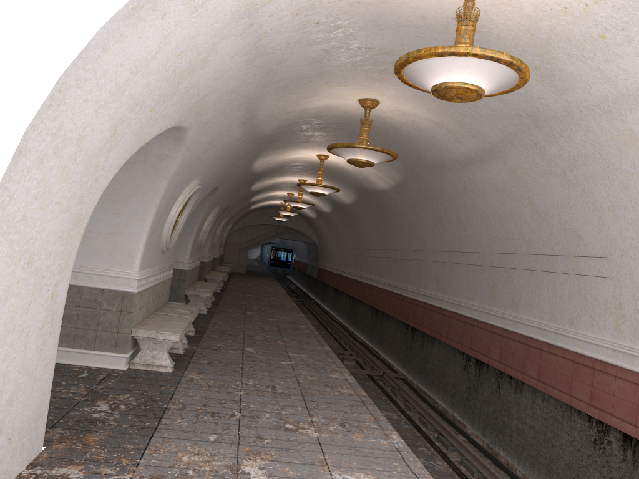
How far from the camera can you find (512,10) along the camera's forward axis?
180 inches

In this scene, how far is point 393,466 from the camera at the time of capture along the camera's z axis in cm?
487

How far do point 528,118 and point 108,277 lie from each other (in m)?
5.37

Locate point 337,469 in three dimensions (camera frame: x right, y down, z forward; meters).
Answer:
(0.15, 1.92, 4.61)

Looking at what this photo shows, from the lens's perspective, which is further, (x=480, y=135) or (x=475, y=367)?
(x=475, y=367)

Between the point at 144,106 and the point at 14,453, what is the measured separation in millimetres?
2540

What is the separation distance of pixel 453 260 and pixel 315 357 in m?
3.69

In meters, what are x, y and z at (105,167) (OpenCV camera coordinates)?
(-1.61, -0.54, 4.14)

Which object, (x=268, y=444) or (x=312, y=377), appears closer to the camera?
(x=268, y=444)

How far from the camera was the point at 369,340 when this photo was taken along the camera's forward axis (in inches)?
719

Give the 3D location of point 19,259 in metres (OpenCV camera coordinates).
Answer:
(-1.74, 0.12, 3.20)

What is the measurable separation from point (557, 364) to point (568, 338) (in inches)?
16.6

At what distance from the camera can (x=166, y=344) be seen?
7110mm

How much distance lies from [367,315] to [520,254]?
10912 mm

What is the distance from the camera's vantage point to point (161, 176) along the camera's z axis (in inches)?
261

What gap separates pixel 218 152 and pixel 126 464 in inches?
199

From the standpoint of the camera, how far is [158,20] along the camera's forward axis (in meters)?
3.20

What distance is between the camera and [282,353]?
30.7 ft

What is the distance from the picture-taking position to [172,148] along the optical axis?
626 cm

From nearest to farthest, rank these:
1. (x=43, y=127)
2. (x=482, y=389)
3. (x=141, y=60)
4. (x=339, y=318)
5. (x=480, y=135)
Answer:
(x=43, y=127)
(x=141, y=60)
(x=480, y=135)
(x=482, y=389)
(x=339, y=318)

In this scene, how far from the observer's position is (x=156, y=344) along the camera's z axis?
7098 mm

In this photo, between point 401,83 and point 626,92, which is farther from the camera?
point 401,83

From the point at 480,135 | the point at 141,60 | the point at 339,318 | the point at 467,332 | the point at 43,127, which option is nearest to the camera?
the point at 43,127
